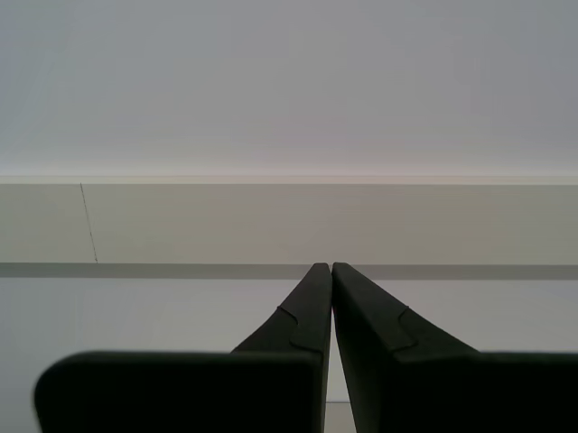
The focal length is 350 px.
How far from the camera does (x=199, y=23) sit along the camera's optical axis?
0.406m

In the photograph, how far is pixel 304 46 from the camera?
412 millimetres

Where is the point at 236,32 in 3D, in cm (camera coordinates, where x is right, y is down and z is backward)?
(-6.3, -21.6, -40.8)

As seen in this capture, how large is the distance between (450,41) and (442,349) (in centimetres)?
45.0

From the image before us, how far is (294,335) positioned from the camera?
61 mm

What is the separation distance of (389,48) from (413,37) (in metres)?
0.029

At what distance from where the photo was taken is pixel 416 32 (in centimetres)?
40.6

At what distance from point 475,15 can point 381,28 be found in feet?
0.354

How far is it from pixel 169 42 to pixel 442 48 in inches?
12.64

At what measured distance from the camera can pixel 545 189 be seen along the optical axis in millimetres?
440

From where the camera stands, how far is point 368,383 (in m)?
0.068

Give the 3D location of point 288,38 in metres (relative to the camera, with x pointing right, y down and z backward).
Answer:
(-0.002, -0.209, -0.410)

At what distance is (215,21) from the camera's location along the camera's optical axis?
405 millimetres

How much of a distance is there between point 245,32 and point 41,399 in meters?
0.441

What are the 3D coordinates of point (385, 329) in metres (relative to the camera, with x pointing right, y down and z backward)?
(0.017, 0.020, -0.063)

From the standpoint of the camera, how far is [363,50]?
0.414 m

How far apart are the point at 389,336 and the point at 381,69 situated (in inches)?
16.56

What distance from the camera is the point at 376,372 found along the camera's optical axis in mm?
64
